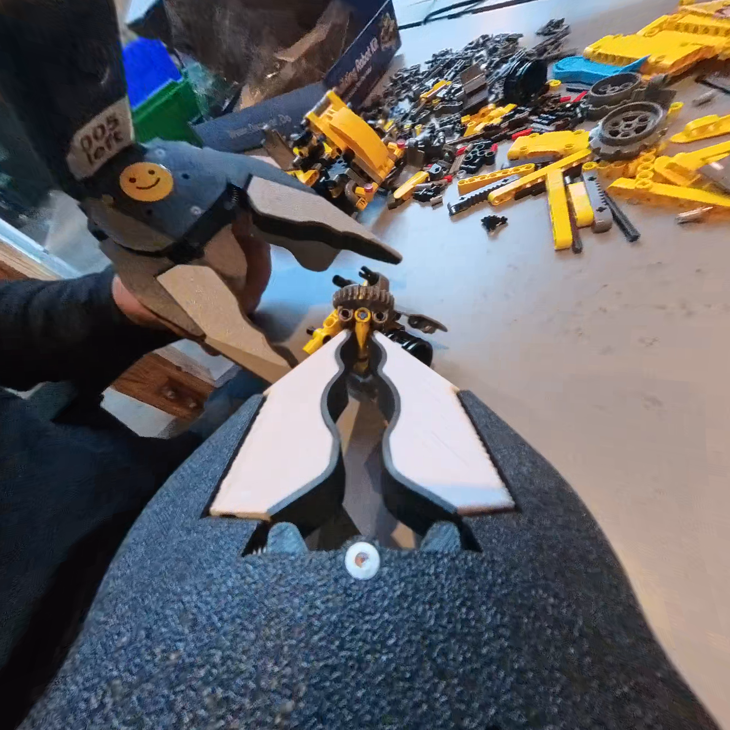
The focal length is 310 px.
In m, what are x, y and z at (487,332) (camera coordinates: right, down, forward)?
(0.072, -0.019, 0.179)

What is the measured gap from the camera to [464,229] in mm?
232

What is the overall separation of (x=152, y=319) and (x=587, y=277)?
0.309 m

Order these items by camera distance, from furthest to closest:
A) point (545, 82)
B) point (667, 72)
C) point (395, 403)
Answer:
1. point (545, 82)
2. point (667, 72)
3. point (395, 403)

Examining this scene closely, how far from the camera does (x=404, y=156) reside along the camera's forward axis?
0.972 feet

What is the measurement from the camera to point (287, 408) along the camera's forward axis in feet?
0.294

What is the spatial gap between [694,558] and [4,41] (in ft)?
0.890

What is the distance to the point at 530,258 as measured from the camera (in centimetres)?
19.4

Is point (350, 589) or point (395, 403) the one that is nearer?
point (350, 589)

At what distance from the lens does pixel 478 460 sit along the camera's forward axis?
7.5 cm

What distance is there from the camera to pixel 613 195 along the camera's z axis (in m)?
0.194

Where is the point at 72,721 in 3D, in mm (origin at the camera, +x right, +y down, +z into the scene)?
(-36, 43, 37)

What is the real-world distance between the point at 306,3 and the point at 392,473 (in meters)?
0.679

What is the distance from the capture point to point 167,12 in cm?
44.8

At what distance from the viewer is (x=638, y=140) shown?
18.7cm

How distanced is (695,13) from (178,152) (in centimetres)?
38.4
